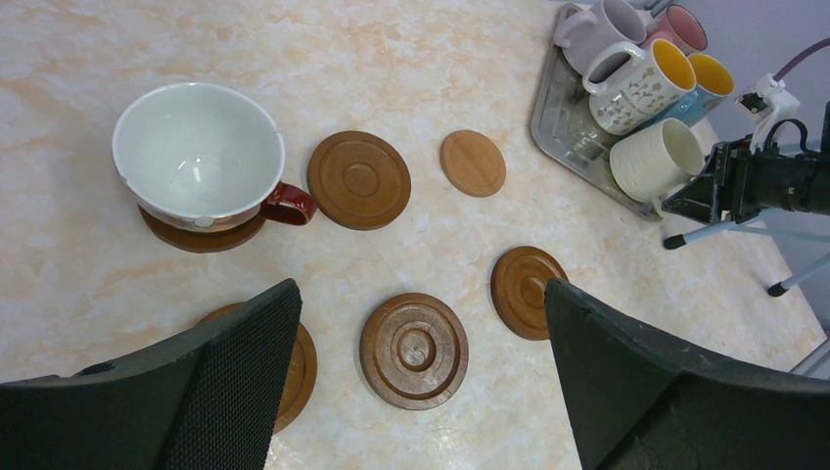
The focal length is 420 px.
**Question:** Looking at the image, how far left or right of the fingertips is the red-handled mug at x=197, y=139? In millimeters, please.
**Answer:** left 188 mm

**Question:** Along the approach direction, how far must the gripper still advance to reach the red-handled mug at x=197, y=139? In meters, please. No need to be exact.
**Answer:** around 0.21 m

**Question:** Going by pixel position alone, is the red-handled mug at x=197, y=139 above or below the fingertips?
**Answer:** above

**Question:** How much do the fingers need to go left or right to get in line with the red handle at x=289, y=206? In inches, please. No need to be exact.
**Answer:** left 4 in

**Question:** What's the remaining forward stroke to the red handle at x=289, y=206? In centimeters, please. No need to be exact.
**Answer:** around 15 cm

